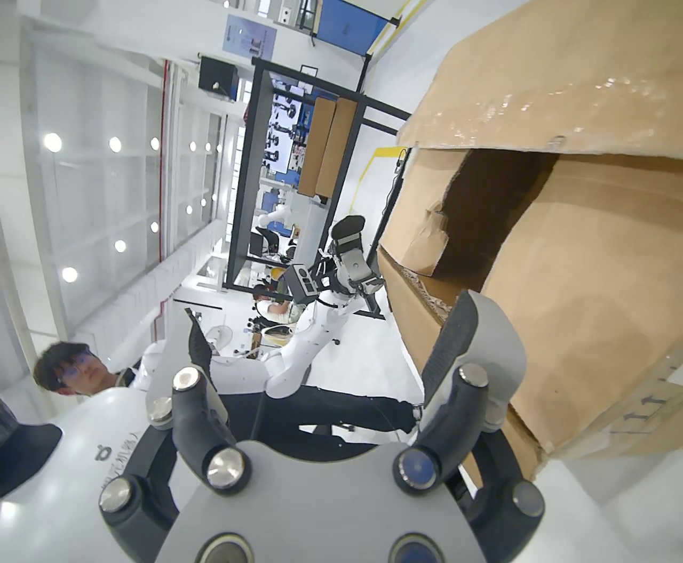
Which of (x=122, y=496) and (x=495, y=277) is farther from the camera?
(x=495, y=277)

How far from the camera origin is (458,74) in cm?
22.2

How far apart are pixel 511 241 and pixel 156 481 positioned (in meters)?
0.214

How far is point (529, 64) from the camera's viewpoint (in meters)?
0.141

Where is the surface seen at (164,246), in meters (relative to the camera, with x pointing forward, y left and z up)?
(5.049, 3.212, 0.771)

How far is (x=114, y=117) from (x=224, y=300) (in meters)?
3.458

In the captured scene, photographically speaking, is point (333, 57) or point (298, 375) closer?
point (298, 375)

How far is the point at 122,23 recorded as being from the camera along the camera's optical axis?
2443 millimetres

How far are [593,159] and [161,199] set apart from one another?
5814 mm

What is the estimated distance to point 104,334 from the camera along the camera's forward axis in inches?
155.02

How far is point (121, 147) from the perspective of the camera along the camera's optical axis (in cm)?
371.3

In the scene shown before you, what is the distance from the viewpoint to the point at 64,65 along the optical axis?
2568mm

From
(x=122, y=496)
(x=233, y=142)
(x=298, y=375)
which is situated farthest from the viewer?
(x=233, y=142)

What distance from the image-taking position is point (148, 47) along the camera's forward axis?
264.1 centimetres

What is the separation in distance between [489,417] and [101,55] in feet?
16.184

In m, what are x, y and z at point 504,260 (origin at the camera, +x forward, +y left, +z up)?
(0.168, -0.121, 0.017)

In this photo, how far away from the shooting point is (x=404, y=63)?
232.7 cm

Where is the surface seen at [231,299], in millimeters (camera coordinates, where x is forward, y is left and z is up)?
(5367, 1981, -302)

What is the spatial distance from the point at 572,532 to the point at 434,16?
10.104ft

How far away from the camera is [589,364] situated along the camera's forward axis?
0.340 feet

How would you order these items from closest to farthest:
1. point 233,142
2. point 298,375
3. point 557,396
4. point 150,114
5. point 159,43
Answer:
1. point 557,396
2. point 298,375
3. point 159,43
4. point 150,114
5. point 233,142

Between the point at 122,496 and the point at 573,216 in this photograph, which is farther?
the point at 573,216

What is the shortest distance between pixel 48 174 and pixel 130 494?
446.7 centimetres
